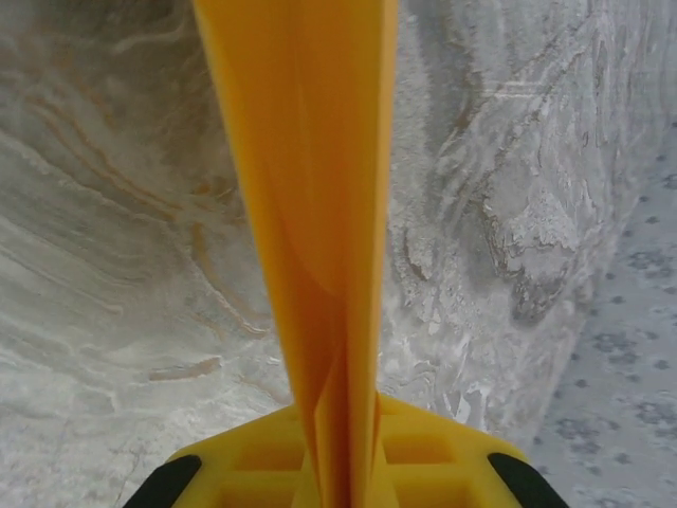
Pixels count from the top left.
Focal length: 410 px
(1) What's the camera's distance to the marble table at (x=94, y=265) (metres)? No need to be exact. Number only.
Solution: 0.11
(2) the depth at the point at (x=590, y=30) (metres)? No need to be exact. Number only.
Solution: 0.28
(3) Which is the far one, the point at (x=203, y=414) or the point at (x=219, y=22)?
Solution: point at (x=203, y=414)
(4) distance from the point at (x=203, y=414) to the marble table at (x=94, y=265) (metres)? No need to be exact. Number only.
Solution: 0.07
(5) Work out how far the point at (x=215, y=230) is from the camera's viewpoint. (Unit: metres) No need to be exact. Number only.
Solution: 0.13
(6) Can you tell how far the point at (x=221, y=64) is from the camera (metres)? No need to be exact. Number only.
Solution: 0.12
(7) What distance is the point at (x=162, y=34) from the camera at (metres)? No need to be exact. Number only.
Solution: 0.11
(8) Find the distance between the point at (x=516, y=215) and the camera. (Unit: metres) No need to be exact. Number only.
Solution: 0.28
